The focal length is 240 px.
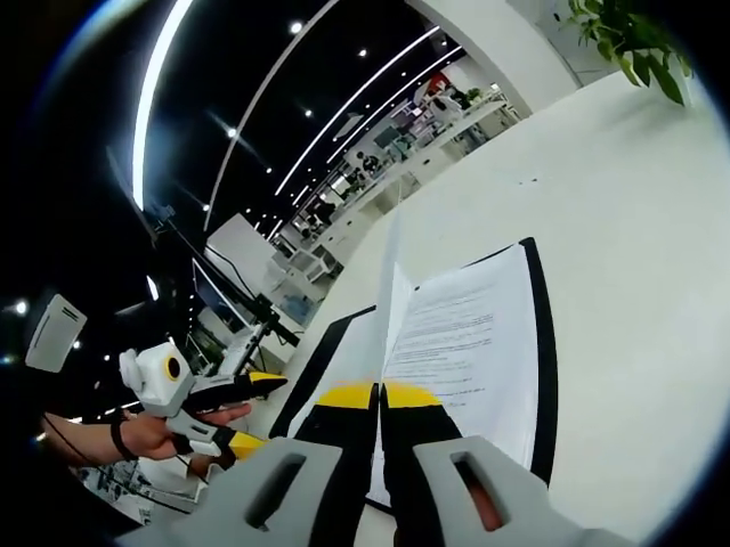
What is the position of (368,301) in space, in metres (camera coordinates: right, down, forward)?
(-0.012, 0.049, 0.518)

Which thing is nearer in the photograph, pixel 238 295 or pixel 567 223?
pixel 567 223

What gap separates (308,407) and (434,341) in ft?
0.844

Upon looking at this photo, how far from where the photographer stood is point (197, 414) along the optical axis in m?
0.202

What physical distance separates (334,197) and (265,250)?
2159 millimetres

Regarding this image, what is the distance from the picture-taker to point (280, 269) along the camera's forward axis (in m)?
3.714

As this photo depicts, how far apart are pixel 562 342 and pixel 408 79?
720.2 centimetres

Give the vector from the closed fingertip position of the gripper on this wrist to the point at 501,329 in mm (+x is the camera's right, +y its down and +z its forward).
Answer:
(116, -13, 78)

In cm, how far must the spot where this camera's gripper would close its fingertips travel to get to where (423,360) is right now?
14.1

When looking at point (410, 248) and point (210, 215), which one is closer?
point (410, 248)

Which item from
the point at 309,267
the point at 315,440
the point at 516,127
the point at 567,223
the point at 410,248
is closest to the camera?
the point at 315,440

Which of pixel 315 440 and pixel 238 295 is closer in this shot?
pixel 315 440

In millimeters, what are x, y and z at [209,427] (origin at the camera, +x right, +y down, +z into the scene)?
(-165, 149, 164)

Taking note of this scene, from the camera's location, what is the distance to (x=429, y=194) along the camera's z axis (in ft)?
2.691

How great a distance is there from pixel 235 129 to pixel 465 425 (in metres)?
3.434

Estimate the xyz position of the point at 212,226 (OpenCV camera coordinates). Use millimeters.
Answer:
(-3438, -1121, 4221)

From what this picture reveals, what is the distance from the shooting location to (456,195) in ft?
1.942

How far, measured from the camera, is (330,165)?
5577 mm

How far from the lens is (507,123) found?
3378mm

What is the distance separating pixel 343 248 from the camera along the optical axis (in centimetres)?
296.9

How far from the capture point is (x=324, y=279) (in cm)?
356.7

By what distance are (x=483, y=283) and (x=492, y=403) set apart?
15.6cm

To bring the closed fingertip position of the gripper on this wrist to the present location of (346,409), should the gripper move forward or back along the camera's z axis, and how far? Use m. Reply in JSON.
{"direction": "back", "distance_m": 0.045}

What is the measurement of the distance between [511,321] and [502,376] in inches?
2.31

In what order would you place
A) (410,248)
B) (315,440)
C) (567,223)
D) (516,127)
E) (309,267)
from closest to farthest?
1. (315,440)
2. (567,223)
3. (410,248)
4. (516,127)
5. (309,267)

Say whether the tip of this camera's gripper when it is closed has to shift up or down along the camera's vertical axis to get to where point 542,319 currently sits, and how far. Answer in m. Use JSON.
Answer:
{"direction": "up", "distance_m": 0.025}

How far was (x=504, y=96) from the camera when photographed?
190.7 cm
